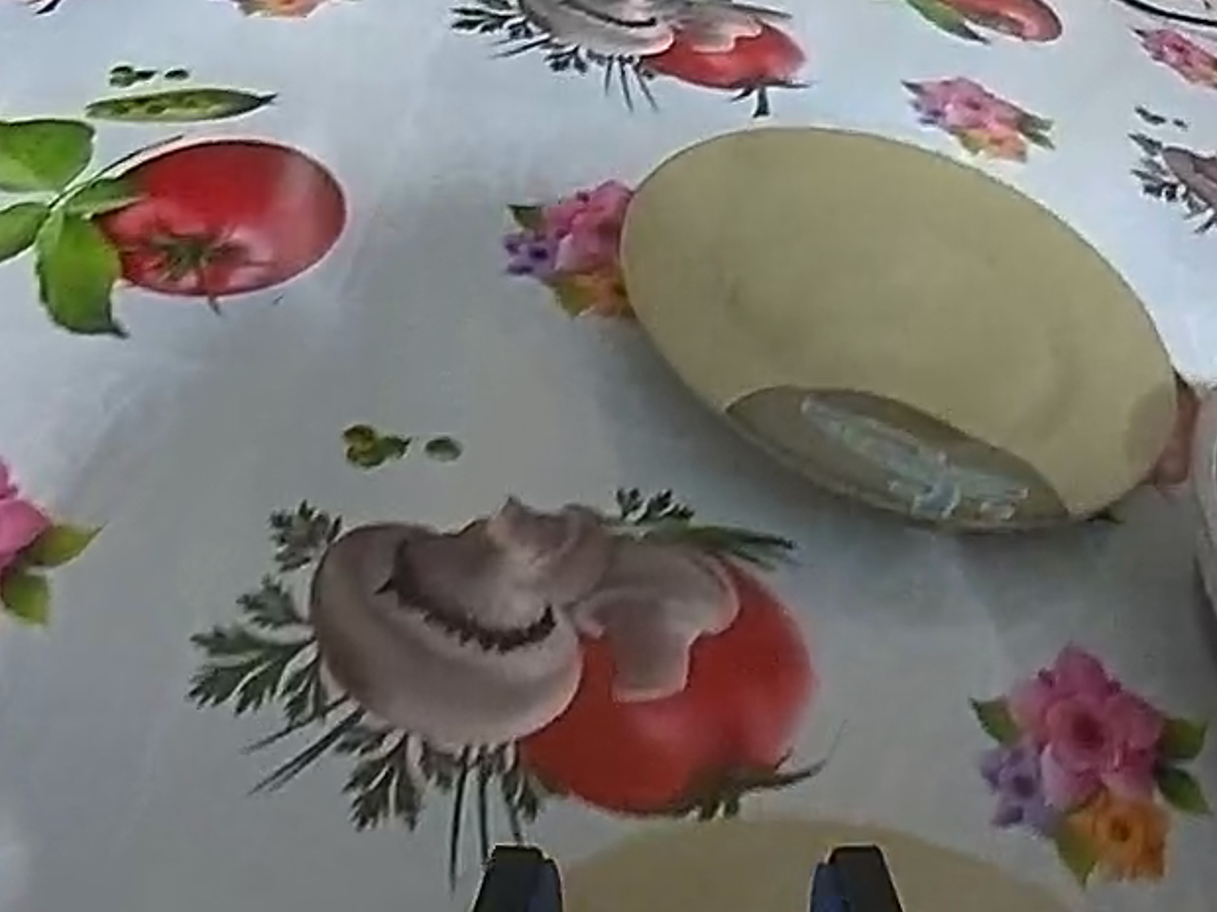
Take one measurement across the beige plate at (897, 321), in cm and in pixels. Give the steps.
Physical size ≈ 14.7 cm
Opposite edges: (633, 198), (1156, 453)
Size in pixels = √((1156 − 633)² + (453 − 198)²) = 582 px
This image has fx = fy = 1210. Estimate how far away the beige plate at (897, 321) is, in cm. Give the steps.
Distance = focal length × physical size / size in pixels = 1210 × 14.7 / 582 = 30.6 cm
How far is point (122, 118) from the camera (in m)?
0.309
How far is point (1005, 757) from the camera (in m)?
0.245
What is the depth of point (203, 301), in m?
0.274
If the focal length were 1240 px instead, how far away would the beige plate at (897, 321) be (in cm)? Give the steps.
Distance = focal length × physical size / size in pixels = 1240 × 14.7 / 582 = 31.3 cm
